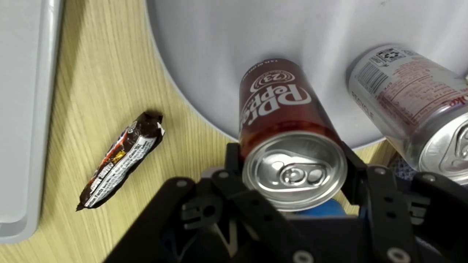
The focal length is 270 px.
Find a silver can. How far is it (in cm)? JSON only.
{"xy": [413, 95], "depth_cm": 15.8}
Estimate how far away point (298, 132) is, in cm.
13.1
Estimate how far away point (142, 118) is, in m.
0.242
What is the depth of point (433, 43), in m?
0.216
